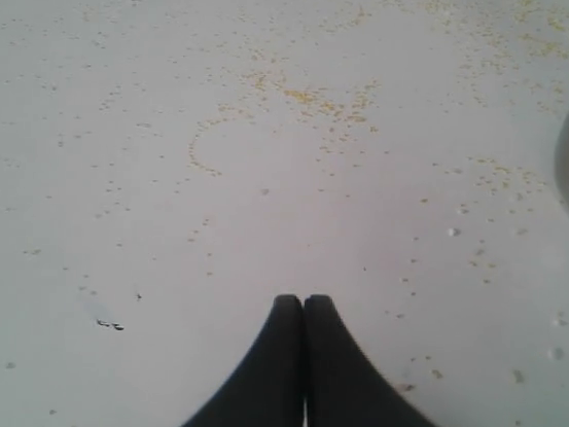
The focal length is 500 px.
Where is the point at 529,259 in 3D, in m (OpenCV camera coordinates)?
(0.107, 0.020, 0.221)

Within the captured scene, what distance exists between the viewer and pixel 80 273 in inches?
9.66

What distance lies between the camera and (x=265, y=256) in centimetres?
23.9

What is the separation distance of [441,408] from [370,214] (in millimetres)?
94

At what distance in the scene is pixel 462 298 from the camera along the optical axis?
8.40 inches

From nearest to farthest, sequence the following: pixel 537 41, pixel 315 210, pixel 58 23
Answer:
pixel 315 210 < pixel 537 41 < pixel 58 23

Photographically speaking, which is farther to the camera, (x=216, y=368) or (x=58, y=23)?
(x=58, y=23)

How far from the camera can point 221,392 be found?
7.8cm

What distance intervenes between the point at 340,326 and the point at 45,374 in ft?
0.541

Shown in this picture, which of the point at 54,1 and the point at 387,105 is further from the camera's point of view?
the point at 54,1

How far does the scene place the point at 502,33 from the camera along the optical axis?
0.330 m

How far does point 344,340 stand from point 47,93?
0.321 meters

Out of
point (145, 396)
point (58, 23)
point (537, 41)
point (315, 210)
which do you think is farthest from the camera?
point (58, 23)

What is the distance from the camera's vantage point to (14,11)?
0.426 metres

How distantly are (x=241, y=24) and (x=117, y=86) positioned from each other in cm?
10.3

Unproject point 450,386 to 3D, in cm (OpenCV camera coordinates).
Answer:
(6.2, 6.4, 19.1)

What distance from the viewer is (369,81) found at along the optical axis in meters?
0.314

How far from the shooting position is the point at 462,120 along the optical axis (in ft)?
0.926

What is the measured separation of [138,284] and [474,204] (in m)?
0.164

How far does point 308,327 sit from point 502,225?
6.60 inches

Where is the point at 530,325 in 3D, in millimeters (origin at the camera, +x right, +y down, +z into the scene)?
(98, 44, 203)

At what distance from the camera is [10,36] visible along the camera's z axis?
400mm

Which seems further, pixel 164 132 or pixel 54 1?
pixel 54 1
